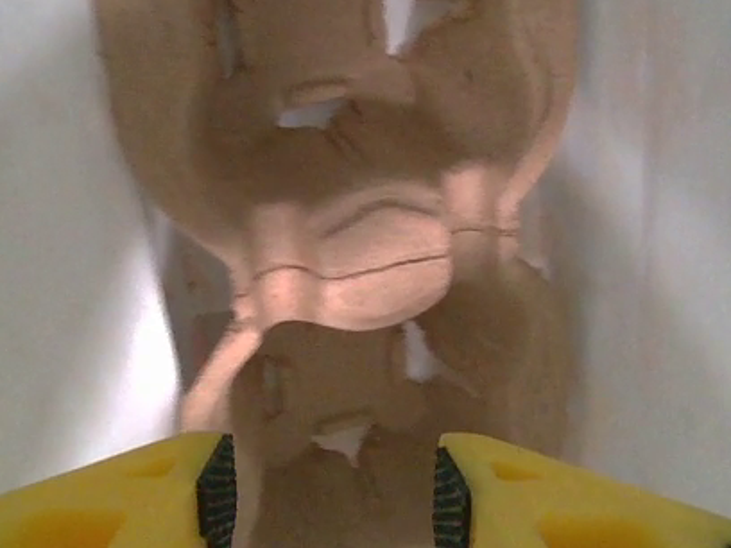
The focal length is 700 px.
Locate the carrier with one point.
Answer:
(323, 104)

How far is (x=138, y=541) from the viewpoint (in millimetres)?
64

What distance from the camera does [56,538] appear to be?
0.233 feet

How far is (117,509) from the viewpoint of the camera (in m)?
0.071

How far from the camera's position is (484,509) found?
72mm

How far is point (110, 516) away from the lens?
7.1 cm

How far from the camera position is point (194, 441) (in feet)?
0.282

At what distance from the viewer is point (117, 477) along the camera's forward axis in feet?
0.250

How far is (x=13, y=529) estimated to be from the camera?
66 millimetres
